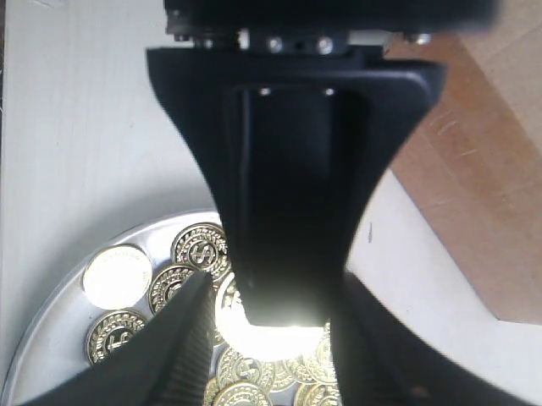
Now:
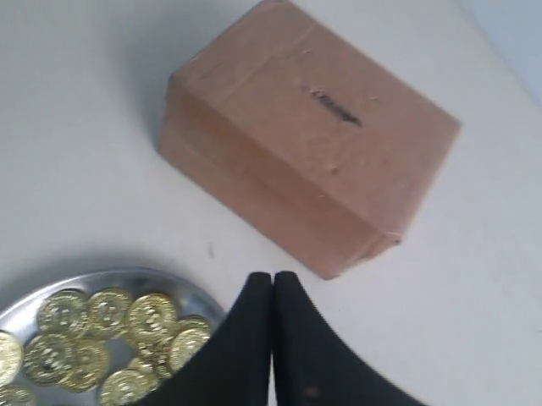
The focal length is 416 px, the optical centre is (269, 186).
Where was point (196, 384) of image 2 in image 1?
on the gripper
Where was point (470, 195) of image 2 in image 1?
out of view
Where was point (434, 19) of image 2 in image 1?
out of view
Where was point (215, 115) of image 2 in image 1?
[481, 75]
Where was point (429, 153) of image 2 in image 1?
out of view
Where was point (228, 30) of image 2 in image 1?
out of view
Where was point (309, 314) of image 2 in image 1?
on the gripper
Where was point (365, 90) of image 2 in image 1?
out of view
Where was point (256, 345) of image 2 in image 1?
on the gripper
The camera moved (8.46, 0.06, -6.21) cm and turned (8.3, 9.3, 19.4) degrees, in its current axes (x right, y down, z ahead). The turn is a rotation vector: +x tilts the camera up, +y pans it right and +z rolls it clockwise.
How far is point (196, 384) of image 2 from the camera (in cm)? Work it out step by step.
In image 1: it moves with the camera, so can't triangulate
Depth by eye ≈ 6.6 cm
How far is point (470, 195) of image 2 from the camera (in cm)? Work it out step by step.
In image 1: out of view, so can't triangulate
Depth by eye ≈ 45.9 cm
